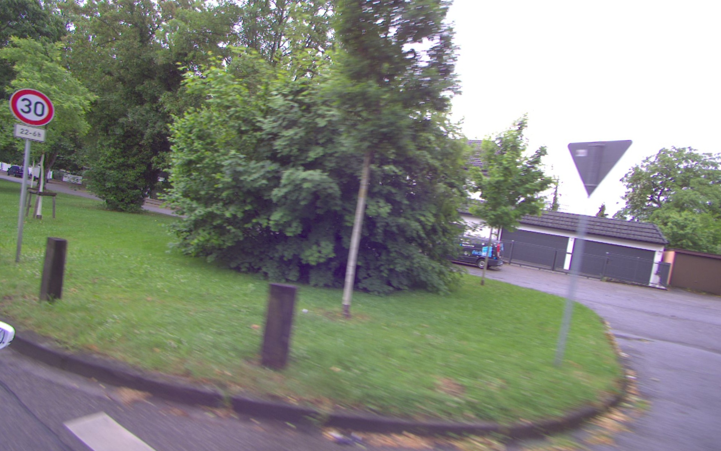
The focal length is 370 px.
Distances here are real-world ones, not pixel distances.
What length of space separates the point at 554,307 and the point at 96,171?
26.1 metres

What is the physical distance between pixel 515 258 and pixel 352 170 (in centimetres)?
2678

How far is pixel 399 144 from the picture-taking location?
5282mm

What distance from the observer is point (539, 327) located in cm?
781

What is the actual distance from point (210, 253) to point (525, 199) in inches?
478

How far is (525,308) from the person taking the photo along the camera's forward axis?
10362mm

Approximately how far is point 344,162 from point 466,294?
18.8 ft

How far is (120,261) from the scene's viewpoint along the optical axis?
323 inches

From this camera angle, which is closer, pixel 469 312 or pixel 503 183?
pixel 469 312

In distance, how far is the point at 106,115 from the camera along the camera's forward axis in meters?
22.9

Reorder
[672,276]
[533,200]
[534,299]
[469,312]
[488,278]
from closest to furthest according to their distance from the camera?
[469,312] < [534,299] < [533,200] < [488,278] < [672,276]

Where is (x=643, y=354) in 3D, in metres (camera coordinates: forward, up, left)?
(7.49, -2.30, -5.68)

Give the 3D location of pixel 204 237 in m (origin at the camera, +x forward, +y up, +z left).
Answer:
(8.50, -0.05, 3.63)

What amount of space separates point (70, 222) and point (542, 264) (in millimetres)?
30659

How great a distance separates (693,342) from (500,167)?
793 cm

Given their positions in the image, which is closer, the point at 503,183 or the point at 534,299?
the point at 534,299

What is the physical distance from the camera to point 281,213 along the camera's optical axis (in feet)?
26.7

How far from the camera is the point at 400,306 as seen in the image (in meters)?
7.99

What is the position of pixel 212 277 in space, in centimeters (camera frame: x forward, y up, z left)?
(794, -87, 321)

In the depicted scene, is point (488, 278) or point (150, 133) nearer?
point (488, 278)

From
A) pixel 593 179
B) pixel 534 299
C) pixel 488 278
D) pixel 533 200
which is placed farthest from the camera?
pixel 488 278

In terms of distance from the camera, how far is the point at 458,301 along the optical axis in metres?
10.1

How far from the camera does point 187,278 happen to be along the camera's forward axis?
7.37 m
